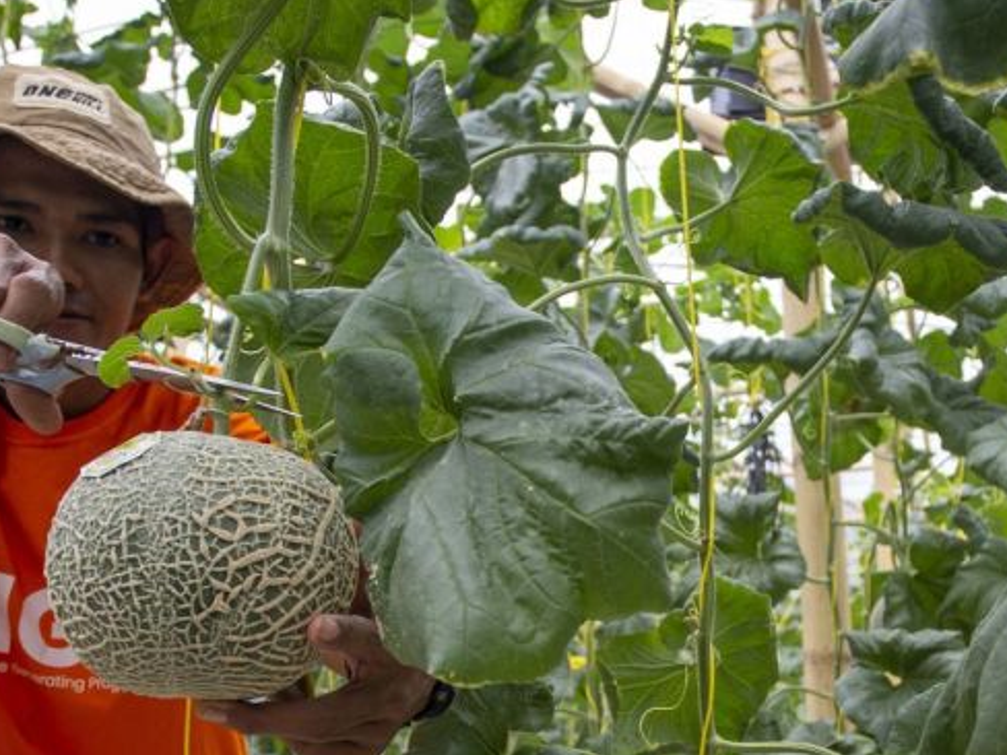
Between the beige bucket hat near column 60, row 137 and the netted melon fruit near column 197, row 566, the nearer to the camera turns out to be the netted melon fruit.
The straight-line distance between the beige bucket hat near column 60, row 137 and the pruning shears near column 83, row 359 is 15.7 inches.
The distance from pixel column 944, row 27 to the netted melon fruit near column 197, row 566 is 17.2 inches.
The vector from pixel column 518, row 473 to pixel column 172, row 522 has a length of 6.7 inches.
